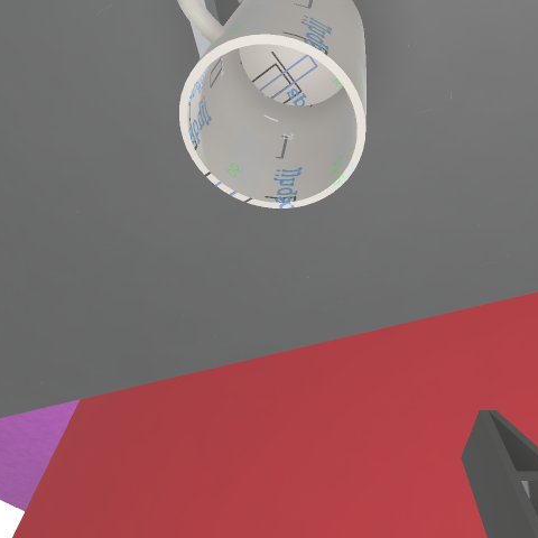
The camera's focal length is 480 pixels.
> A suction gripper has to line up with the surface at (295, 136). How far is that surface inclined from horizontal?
88 deg
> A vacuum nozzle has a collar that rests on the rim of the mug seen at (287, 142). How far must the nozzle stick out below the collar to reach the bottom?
0.118 metres
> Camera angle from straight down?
46 deg
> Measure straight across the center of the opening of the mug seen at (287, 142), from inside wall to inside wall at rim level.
0.089 metres
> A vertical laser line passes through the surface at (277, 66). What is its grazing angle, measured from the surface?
90 deg
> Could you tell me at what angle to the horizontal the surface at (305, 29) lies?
90 deg
